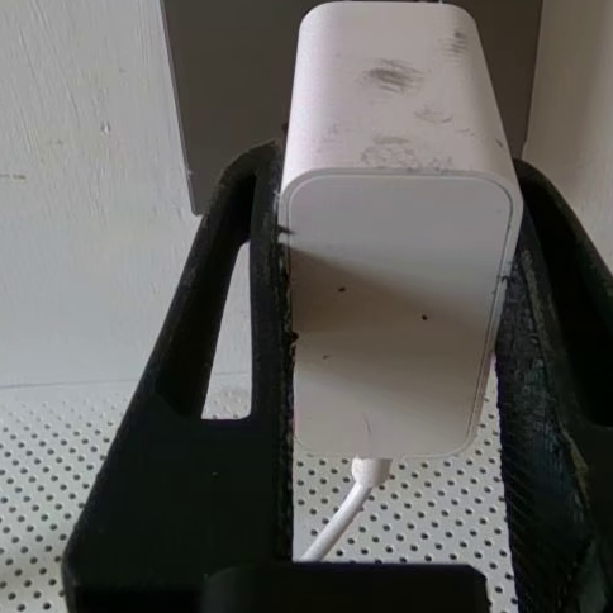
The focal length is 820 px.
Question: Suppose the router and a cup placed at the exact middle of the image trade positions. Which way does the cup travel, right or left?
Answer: left

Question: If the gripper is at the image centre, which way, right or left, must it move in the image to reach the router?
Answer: left

